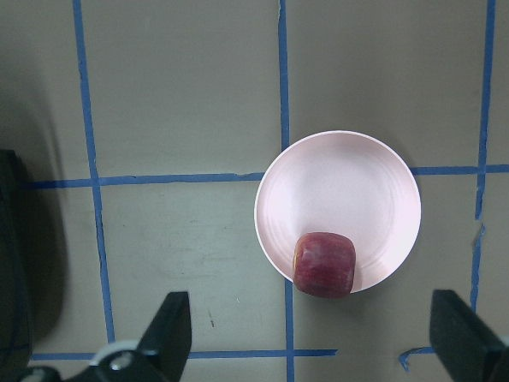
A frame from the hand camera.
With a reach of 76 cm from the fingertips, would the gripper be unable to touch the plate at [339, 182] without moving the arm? No.
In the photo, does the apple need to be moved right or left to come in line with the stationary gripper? left
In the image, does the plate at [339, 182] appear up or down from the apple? up
